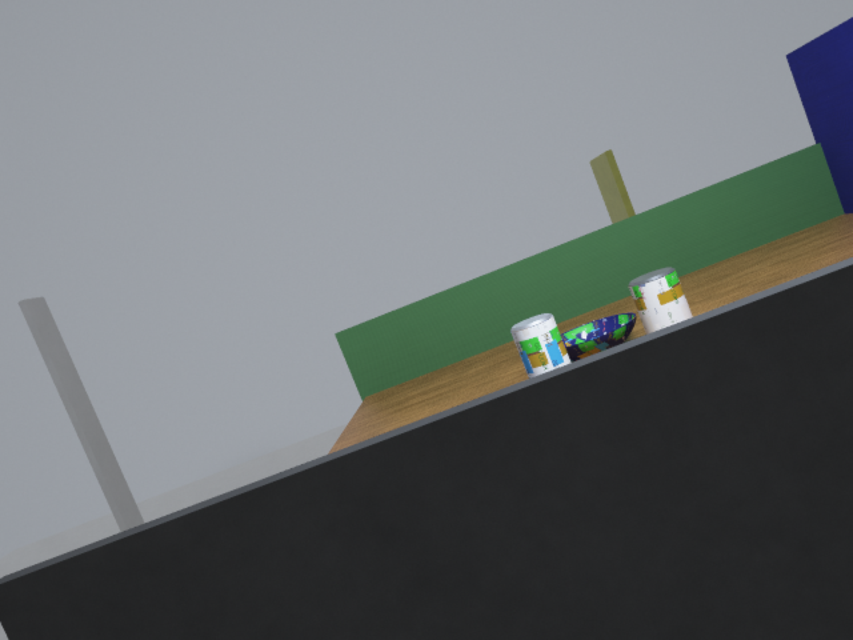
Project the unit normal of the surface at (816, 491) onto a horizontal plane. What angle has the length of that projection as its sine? about 90°
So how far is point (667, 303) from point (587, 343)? about 143 mm
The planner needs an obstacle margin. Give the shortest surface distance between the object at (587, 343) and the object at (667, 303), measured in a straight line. about 30 mm
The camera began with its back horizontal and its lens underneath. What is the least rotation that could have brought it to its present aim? about 85°
